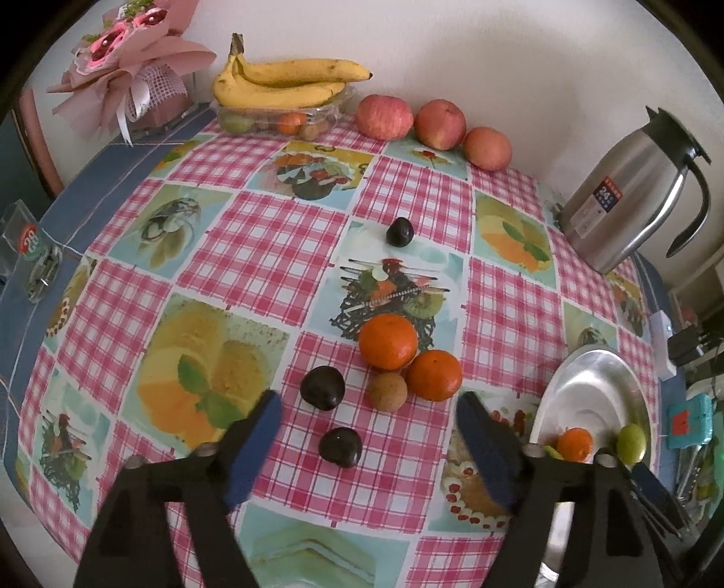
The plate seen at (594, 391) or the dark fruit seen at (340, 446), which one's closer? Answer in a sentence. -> For the dark fruit seen at (340, 446) versus the plate seen at (594, 391), closer to the camera is the dark fruit.
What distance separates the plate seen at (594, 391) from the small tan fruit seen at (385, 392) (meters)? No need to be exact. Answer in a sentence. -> The straight-line distance between the plate seen at (594, 391) and the small tan fruit seen at (385, 392) is 0.24 meters.
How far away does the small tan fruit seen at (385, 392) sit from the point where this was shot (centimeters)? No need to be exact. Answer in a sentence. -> The range from the camera to the small tan fruit seen at (385, 392) is 17 centimeters.
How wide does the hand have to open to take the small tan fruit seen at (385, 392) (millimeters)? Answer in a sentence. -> The small tan fruit seen at (385, 392) has a width of 26 millimeters.
